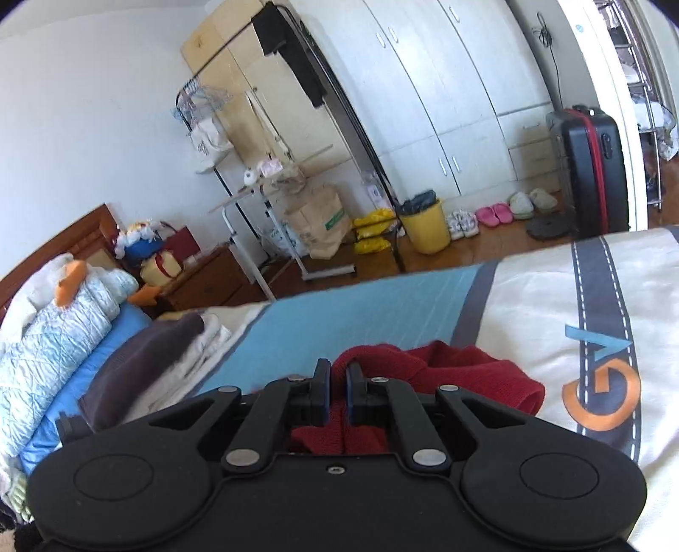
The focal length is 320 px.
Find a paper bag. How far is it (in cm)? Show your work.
Location: (319, 219)
Edge pixels: (299, 237), (343, 207)
Size in pixels = √((343 − 299)² + (237 − 207)²) = 53 px
Actual size ≈ 29.8 cm
Depth = focal length × actual size / size in pixels = 320 × 29.8 / 53 = 179.9 cm
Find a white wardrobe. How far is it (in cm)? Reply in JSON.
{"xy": [444, 87], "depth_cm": 131.6}
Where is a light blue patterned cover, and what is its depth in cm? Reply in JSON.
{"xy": [74, 326], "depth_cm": 67.5}
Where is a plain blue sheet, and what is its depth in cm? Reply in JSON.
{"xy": [408, 311], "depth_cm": 46.7}
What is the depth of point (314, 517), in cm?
4.2
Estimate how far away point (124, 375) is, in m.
0.539
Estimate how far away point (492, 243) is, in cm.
135.0
